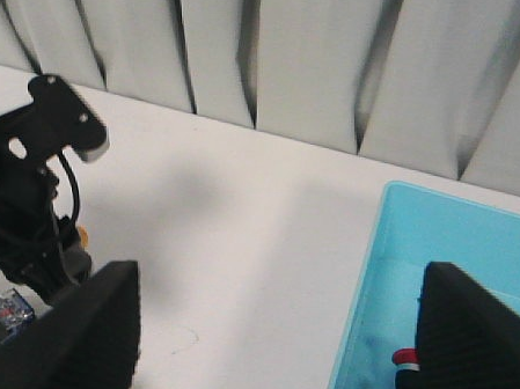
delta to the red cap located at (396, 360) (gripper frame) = 9.2 cm to the right; 23.6 cm down; 27.4 cm forward
